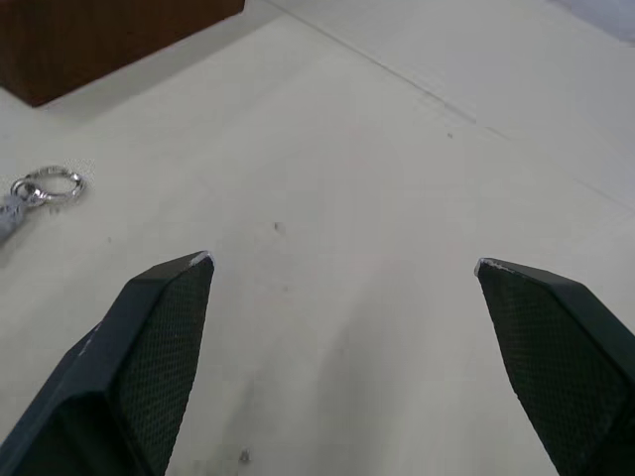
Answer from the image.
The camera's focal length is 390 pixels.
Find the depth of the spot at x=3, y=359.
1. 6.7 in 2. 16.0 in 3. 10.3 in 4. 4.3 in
4
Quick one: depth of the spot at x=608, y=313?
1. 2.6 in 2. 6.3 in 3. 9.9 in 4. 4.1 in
1
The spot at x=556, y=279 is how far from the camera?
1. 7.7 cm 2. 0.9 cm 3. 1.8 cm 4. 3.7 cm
1
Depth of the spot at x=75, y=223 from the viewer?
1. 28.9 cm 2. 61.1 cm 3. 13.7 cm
3
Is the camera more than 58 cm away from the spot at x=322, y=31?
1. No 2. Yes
1
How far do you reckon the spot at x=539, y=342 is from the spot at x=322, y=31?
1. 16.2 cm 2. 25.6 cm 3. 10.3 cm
2
